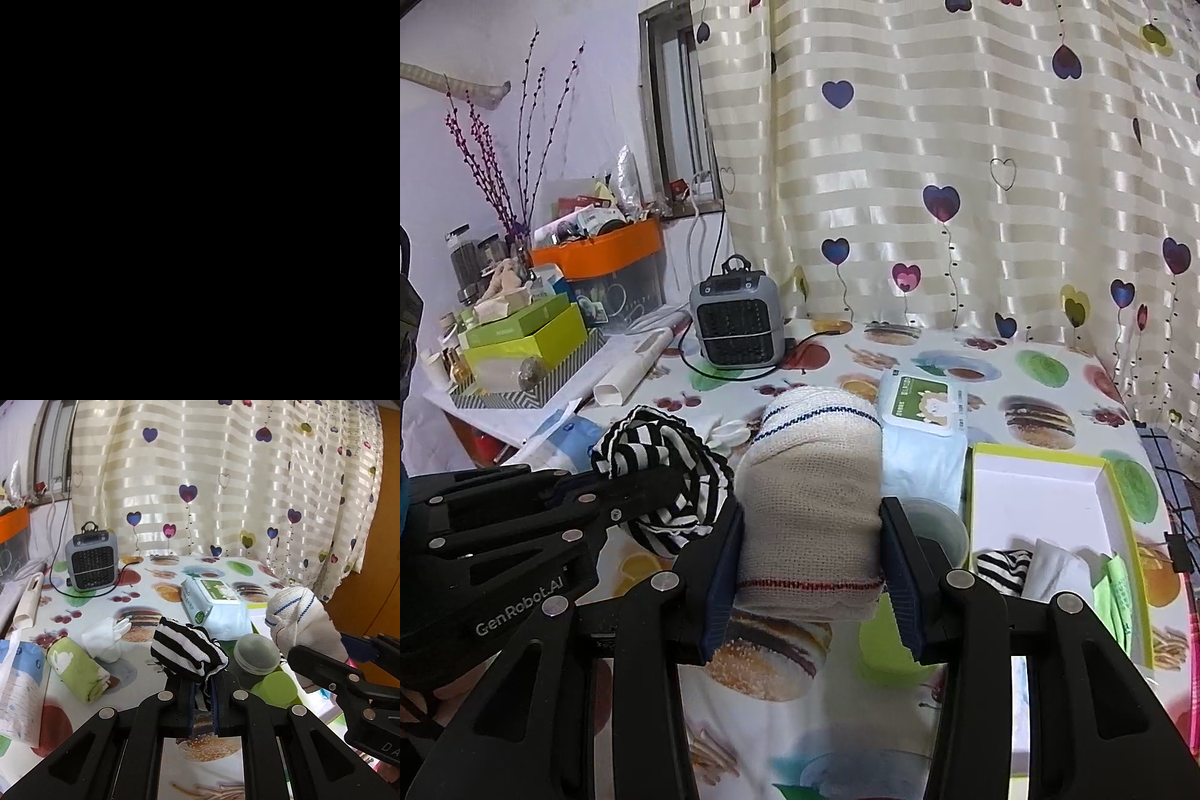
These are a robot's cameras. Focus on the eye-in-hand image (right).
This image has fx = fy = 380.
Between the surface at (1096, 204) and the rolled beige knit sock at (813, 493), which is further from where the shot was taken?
I think the surface at (1096, 204).
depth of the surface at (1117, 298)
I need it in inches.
Its depth is about 17 inches.
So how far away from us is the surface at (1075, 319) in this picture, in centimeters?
Somewhere near 53 centimeters.
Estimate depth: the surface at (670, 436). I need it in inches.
It's roughly 7 inches from the lens.
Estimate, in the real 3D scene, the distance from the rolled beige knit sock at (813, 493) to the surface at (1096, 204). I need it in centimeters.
63 centimeters
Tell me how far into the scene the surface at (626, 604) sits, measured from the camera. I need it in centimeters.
Roughly 7 centimeters from the viewpoint.
